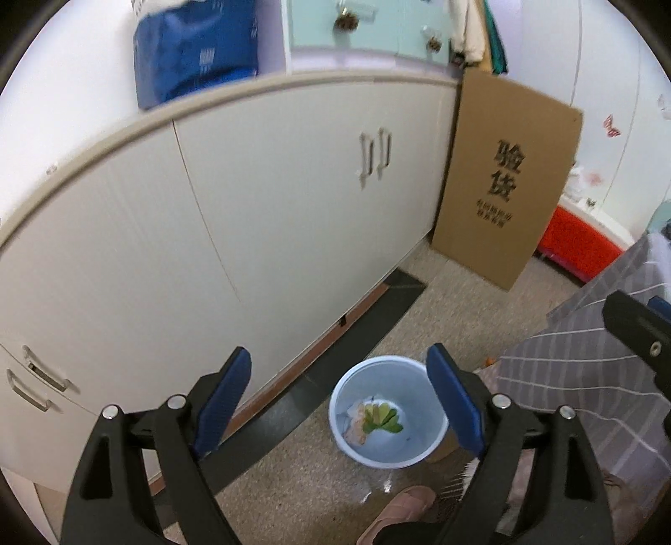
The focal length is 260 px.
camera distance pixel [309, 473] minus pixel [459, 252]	-49.2 cm
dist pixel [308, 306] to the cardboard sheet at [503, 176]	80.1 cm
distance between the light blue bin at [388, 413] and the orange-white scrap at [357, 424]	9.1 cm
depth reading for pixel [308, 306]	64.5 cm
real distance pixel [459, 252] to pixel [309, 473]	104.1 cm
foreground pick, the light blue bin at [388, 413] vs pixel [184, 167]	pixel [184, 167]
